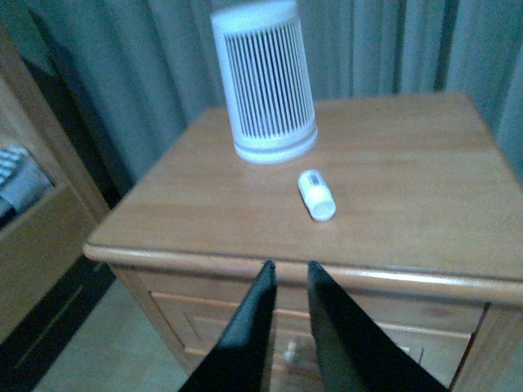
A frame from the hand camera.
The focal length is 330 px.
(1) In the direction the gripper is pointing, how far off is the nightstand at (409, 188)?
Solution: 276 millimetres.
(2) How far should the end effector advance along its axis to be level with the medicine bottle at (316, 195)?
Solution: 242 millimetres.
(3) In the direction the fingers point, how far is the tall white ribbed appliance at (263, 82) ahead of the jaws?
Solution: 381 millimetres.
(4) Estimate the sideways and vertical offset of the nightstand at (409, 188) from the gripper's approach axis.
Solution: 171 millimetres right; 117 millimetres down.
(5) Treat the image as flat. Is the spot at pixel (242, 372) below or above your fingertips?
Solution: Below.
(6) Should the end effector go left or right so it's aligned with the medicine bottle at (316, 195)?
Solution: Right.
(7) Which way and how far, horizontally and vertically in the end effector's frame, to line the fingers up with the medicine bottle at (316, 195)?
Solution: 52 millimetres right; 109 millimetres down.
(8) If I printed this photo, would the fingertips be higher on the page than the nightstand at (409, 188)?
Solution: No.
